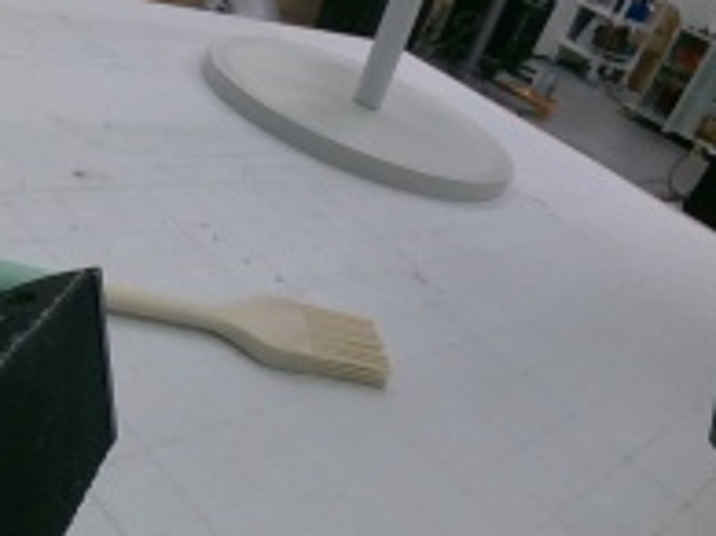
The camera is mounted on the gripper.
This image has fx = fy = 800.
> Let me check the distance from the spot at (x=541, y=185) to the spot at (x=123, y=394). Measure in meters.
Looks like 0.406 m.
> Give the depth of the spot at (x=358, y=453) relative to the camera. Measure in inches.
It's roughly 9.0 in from the lens.
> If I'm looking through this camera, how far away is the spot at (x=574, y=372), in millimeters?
The camera is 327 mm from the spot at (x=574, y=372).
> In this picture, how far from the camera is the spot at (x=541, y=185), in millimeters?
About 558 mm from the camera.
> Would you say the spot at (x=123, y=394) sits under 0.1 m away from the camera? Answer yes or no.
No
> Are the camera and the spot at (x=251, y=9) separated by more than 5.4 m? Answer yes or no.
No
